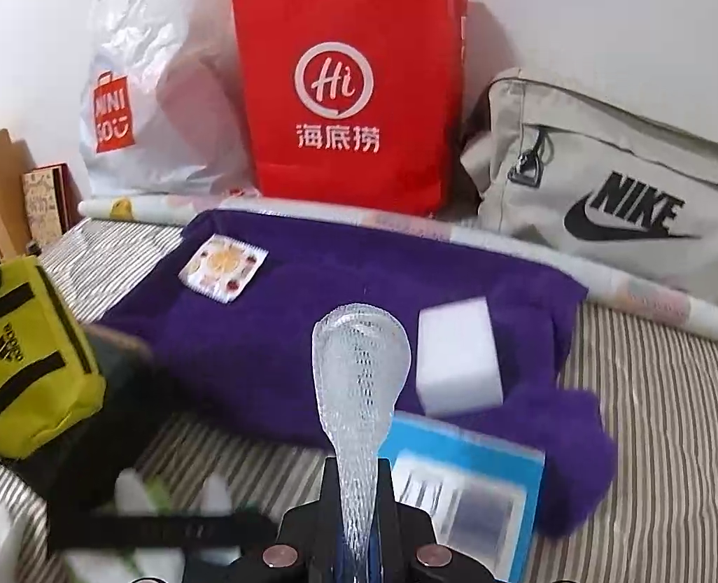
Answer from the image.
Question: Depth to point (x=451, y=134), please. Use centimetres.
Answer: 43.8 cm

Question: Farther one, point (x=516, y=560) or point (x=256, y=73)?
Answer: Point (x=256, y=73)

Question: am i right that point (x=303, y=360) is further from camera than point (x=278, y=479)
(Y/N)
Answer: Y

